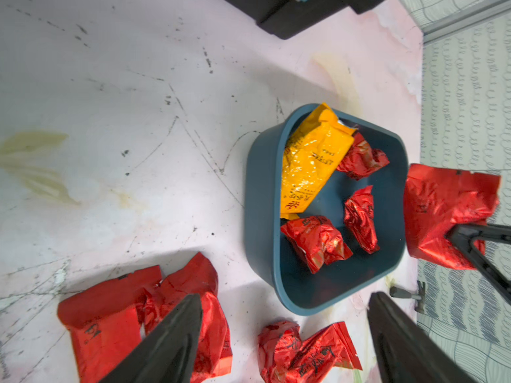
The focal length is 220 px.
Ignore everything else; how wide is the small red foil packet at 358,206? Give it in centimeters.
3.9 cm
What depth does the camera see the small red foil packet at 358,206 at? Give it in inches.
11.8 in
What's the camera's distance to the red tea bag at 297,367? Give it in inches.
9.8 in
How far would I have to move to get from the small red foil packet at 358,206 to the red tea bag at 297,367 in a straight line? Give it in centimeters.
19.2 cm
